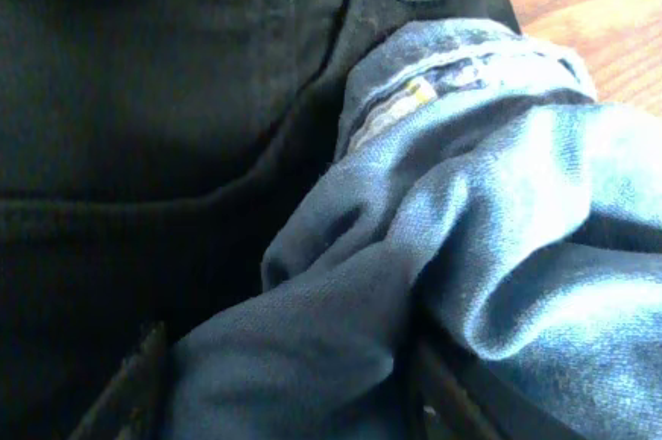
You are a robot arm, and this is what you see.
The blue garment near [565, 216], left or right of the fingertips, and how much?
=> right: 51 millimeters
